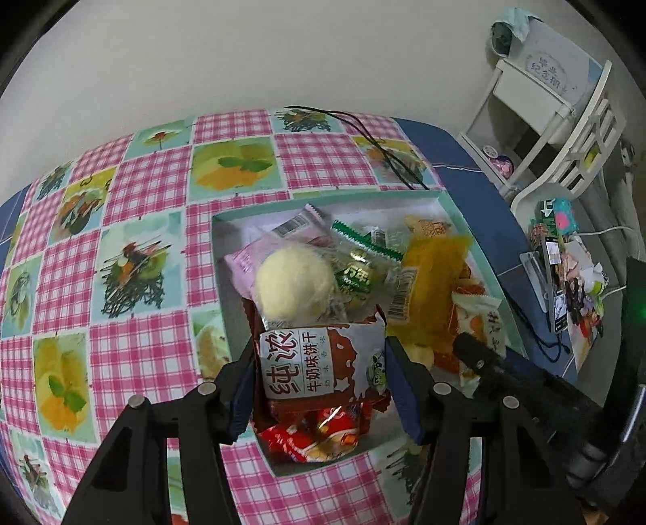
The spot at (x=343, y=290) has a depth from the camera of 202 mm.
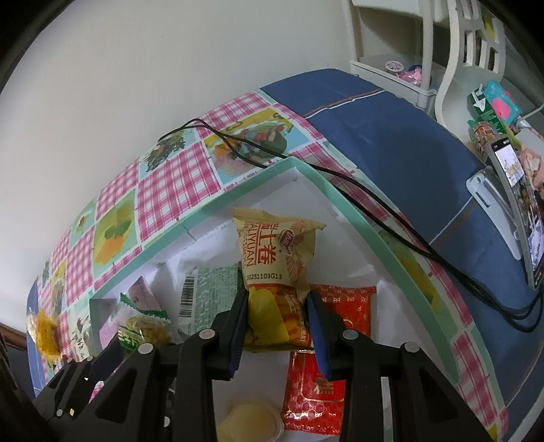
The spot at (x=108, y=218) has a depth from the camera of 260 mm.
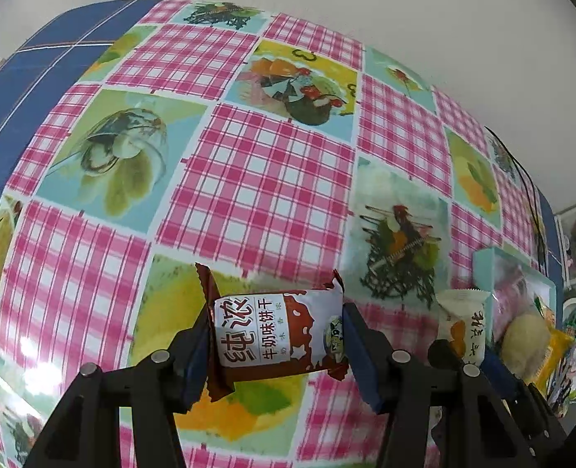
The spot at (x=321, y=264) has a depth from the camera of 168 mm.
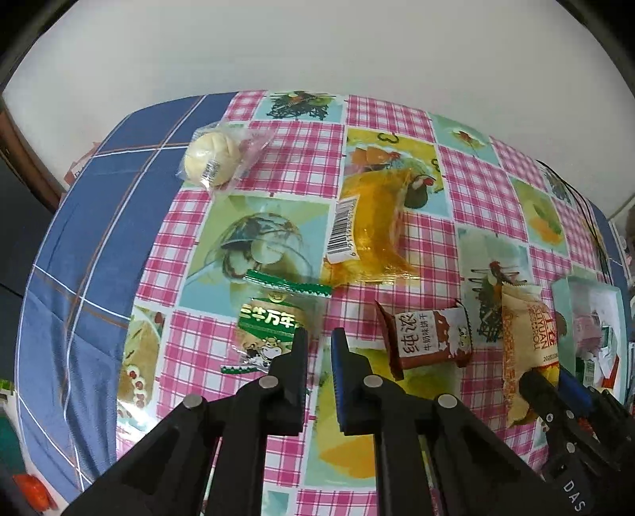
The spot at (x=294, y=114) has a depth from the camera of 266 mm.
